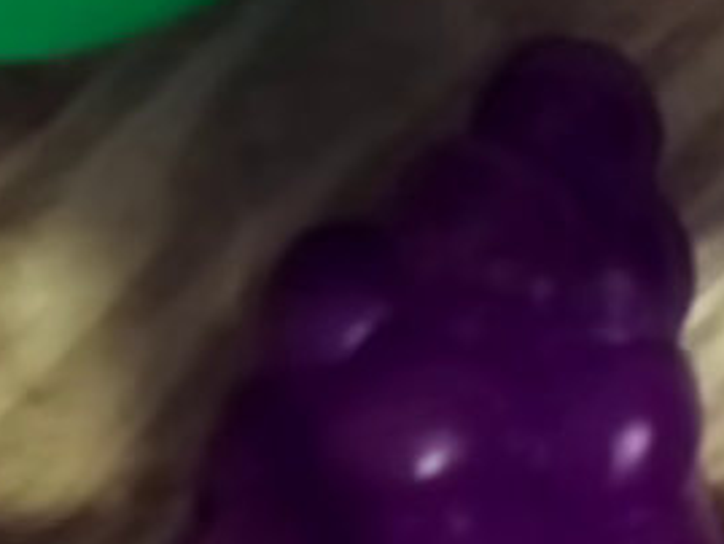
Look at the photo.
range to the point at <682, 478>: 9.0 centimeters
depth to the point at <512, 254>: 9.1 centimeters
the point at <566, 343> depth value: 8.9 centimeters
